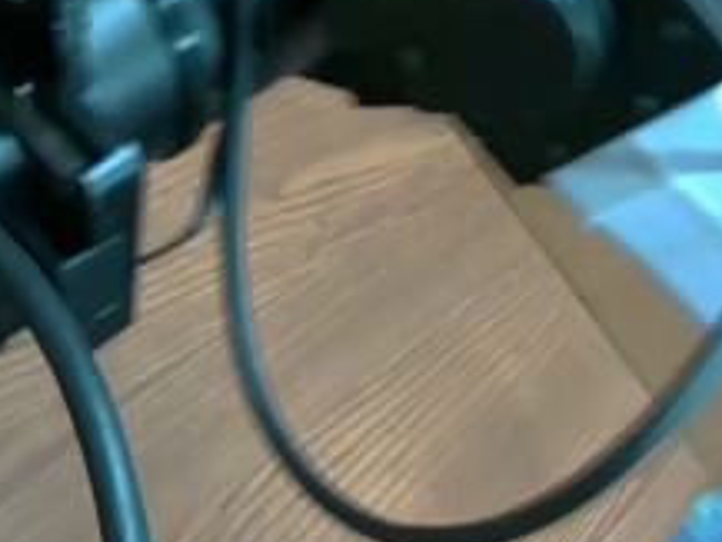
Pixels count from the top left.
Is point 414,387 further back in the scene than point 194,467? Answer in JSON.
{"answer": true}
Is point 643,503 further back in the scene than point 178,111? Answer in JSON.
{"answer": true}
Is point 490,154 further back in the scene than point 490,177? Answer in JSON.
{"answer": false}
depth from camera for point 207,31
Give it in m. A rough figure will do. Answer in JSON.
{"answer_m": 0.24}
